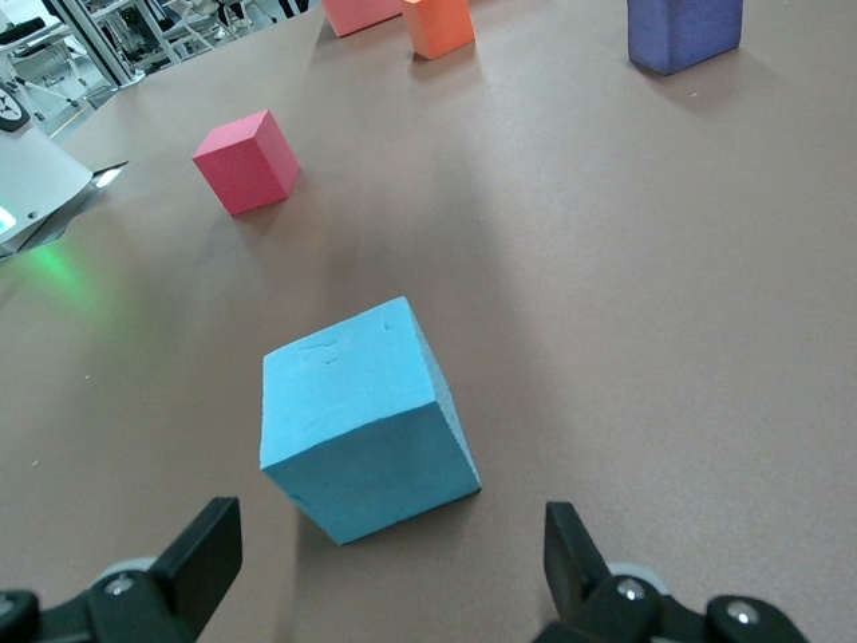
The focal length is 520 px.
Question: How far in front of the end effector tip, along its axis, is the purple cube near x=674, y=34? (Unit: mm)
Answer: 234

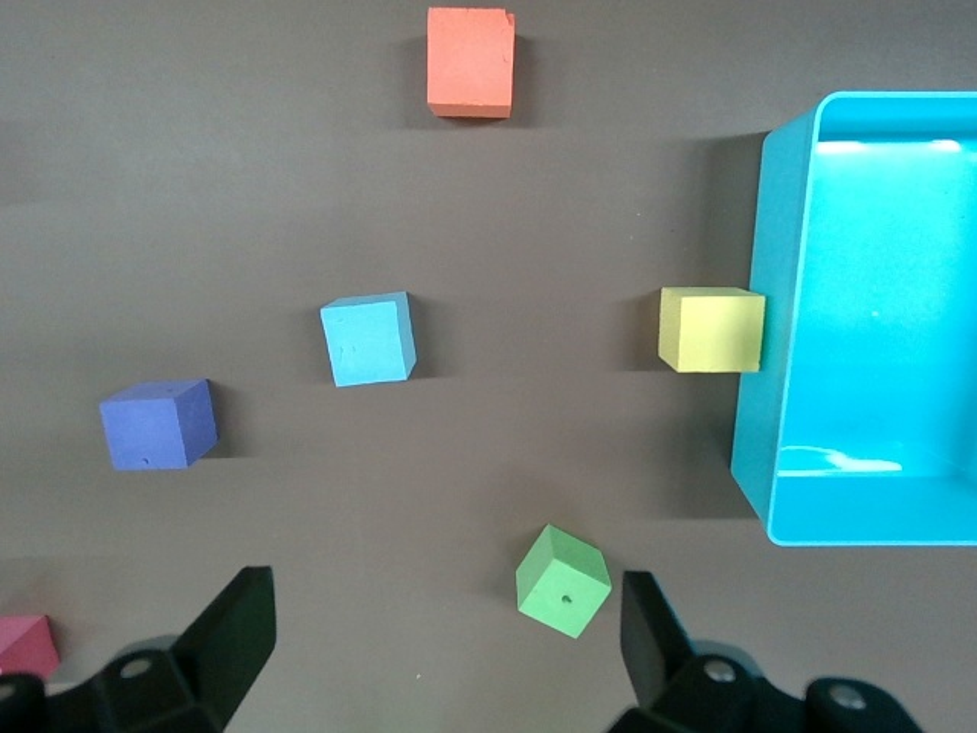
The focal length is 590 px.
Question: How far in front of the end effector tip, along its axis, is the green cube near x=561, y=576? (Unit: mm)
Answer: 325

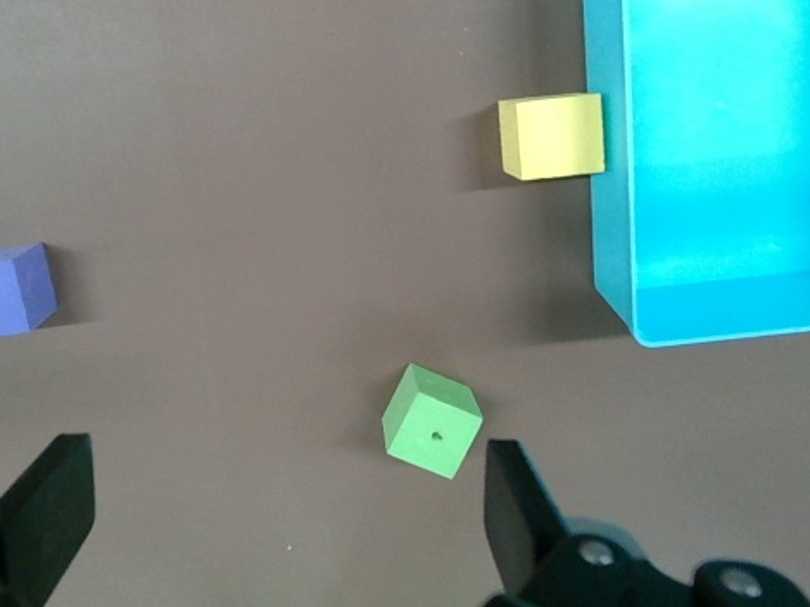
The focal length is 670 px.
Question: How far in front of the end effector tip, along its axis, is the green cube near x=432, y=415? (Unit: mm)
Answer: 364

